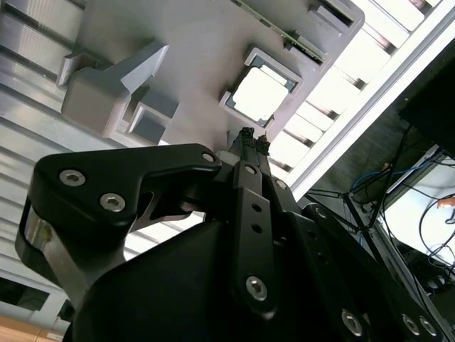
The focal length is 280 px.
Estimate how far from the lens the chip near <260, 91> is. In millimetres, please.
269 millimetres

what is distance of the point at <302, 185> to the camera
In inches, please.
13.9 inches

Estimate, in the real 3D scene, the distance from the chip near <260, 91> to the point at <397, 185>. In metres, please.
1.059 metres

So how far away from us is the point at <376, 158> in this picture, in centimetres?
130.9 centimetres

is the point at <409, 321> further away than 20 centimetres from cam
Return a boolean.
false

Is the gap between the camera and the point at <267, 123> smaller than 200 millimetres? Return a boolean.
false

